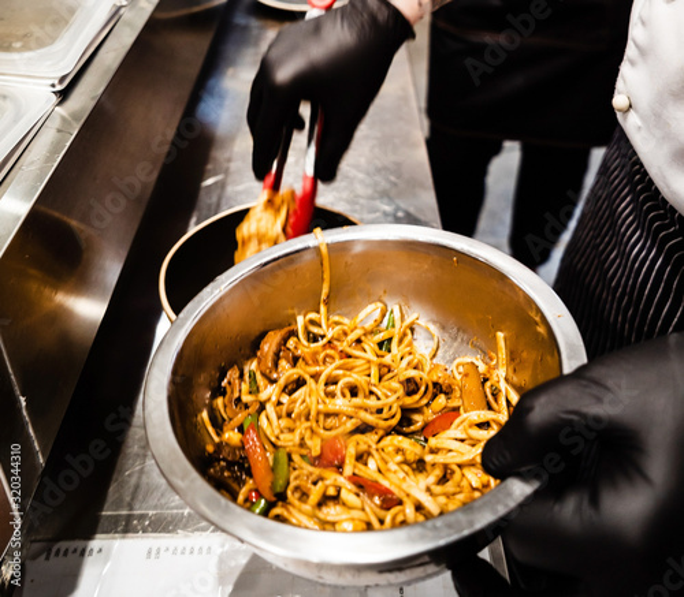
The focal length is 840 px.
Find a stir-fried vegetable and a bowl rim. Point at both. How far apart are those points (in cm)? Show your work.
Stir-fried vegetable: pixel (259, 461), depth ≈ 63.8 cm
Bowl rim: pixel (333, 540), depth ≈ 51.1 cm
Offset across the image ≈ 6.2 cm
Depth offset = 63.8 − 51.1 = 12.7 cm
Total distance = √(offset across the image² + depth offset²) = √(6.2² + 12.7²) = 14.1 cm
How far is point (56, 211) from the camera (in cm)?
70.3
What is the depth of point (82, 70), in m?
0.802
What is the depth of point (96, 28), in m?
0.835
